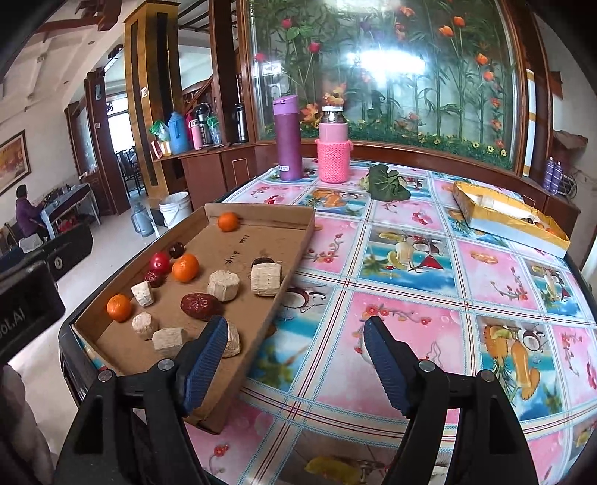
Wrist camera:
Query: Nearer to camera: the purple flask seen at (287, 138), or the shallow cardboard tray seen at (261, 215)?
Result: The shallow cardboard tray.
Query: Kindly provide the distance between the red tomato seen at (160, 261) and the pink knit-covered bottle seen at (333, 147). [centimeters]
Result: 41.6 cm.
Query: Which sits in front relative to the camera, the pink knit-covered bottle seen at (333, 147) or the surface at (399, 259)?
Result: The surface at (399, 259).
Query: Estimate how far from the lens the red tomato seen at (160, 261) is. [centimeters]
Result: 26.8 cm.
Query: Compute the depth of the flowered tablecloth seen at (429, 299) in camera coordinates. [centimeters]
Result: 21.7 cm.
